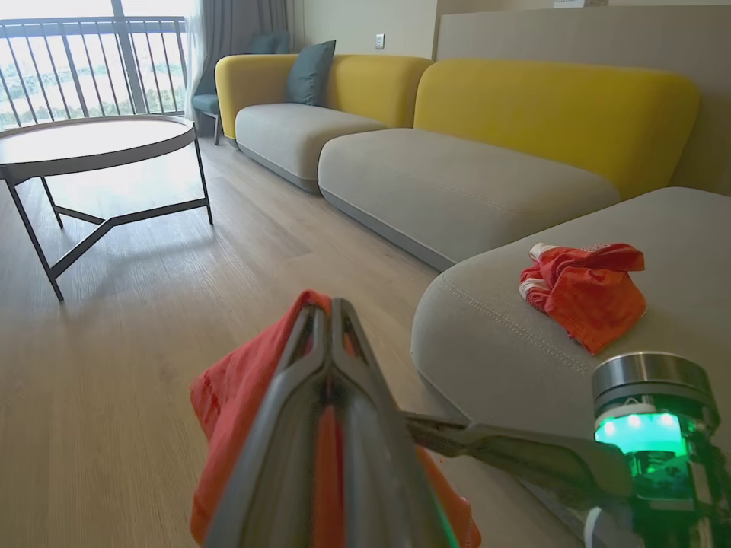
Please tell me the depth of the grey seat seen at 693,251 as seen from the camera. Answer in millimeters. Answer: 754 millimeters
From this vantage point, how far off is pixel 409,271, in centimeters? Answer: 139 centimeters
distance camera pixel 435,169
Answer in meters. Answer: 1.31 meters
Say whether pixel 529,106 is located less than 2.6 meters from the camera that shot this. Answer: yes
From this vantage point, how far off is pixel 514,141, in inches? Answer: 64 inches
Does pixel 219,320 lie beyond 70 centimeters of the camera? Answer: yes
